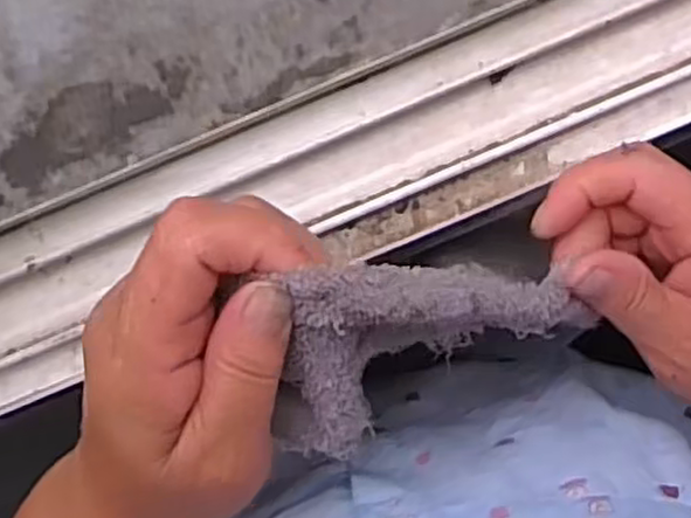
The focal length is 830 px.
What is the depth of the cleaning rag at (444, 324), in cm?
26.0
